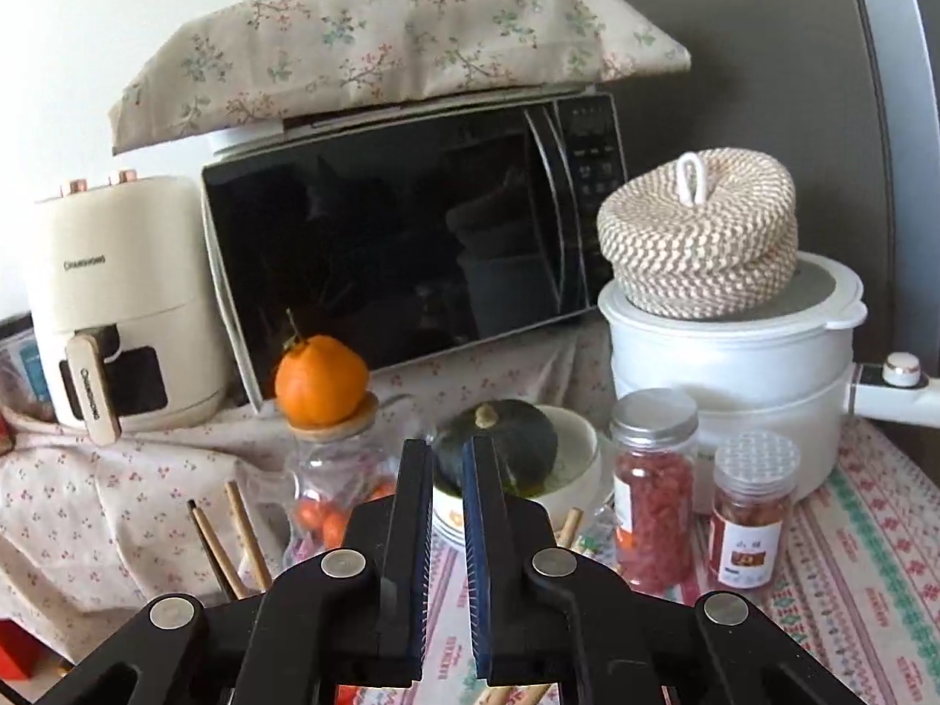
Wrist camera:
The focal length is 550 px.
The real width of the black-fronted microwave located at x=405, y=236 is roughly 0.261 metres.
